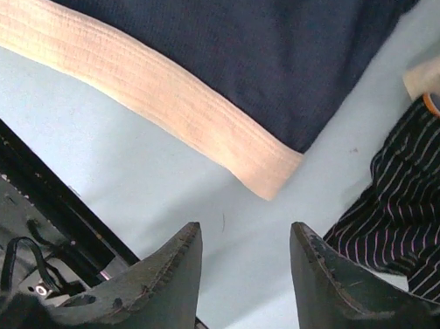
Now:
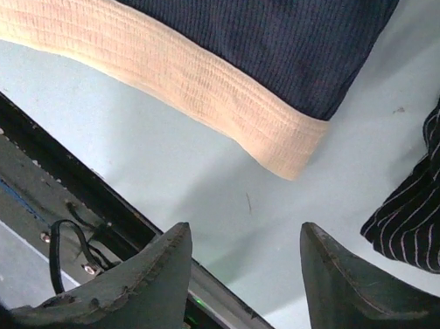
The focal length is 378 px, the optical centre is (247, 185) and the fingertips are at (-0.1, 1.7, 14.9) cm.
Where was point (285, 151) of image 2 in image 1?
[268, 175]
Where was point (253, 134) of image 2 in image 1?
[244, 160]
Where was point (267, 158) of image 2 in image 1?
[252, 180]
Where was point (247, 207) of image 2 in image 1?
[221, 224]
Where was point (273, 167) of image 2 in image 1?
[256, 188]
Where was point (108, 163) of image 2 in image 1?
[90, 181]
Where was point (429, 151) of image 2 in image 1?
[375, 180]
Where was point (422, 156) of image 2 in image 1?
[368, 185]
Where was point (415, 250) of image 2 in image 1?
[365, 252]
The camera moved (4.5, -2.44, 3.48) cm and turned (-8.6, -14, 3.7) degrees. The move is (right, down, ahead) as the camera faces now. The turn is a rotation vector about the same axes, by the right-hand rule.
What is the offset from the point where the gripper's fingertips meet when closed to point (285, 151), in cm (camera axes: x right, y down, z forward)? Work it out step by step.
Match in image 1: (268, 175)
Lens distortion: small
Corrected for the turn = (268, 175) rotated by (8.6, 14, -3.7) degrees = (362, 111)
Parallax in x = 362 - 285 = 77 px
Pixels from centre = 362 - 247 = 115 px
Depth = (focal length * move right - pixels from centre * move ahead) / parallax = (378 * 4.5 - 115 * 3.48) / 77 = (1701 - 400.2) / 77 = 1300.8 / 77 = 16.9 cm
Right of the camera = (x - centre x) * depth / focal length = (285 - 247) * 16.9 / 378 = 1.7 cm
Down from the camera = (y - centre y) * depth / focal length = (151 - 185) * 16.9 / 378 = -1.5 cm
From the fingertips = (right, down, depth) - fingertips = (1.7, -1.5, 16.9) - (-0.1, 1.7, 14.9) = (1.8, -3.2, 2.0) cm
Between the fingers? no
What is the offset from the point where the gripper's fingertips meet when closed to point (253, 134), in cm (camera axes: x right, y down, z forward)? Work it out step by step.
Match in image 1: (244, 160)
Lens distortion: small
Corrected for the turn = (244, 160) rotated by (8.6, 14, -3.7) degrees = (336, 97)
Parallax in x = 336 - 253 = 83 px
Pixels from centre = 336 - 247 = 89 px
Depth = (focal length * move right - pixels from centre * move ahead) / parallax = (378 * 4.5 - 89 * 3.48) / 83 = (1701 - 309.72) / 83 = 1391.28 / 83 = 16.8 cm
Right of the camera = (x - centre x) * depth / focal length = (253 - 247) * 16.8 / 378 = 0.3 cm
Down from the camera = (y - centre y) * depth / focal length = (134 - 185) * 16.8 / 378 = -2.3 cm
From the fingertips = (right, down, depth) - fingertips = (0.3, -2.3, 16.8) - (-0.1, 1.7, 14.9) = (0.4, -4.0, 1.9) cm
Between the fingers? no
